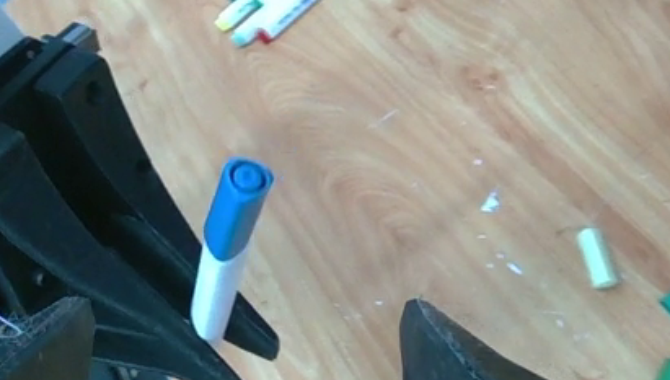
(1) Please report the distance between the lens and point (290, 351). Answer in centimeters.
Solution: Close to 42.1 centimeters.
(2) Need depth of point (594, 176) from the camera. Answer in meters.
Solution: Roughly 0.402 meters.
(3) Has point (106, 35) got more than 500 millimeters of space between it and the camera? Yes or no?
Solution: yes
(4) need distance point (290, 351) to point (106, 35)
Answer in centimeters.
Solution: My estimate is 33.7 centimeters.
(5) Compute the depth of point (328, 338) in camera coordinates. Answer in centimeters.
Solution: 41.6 centimeters.
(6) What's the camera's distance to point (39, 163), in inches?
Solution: The depth is 7.6 inches.
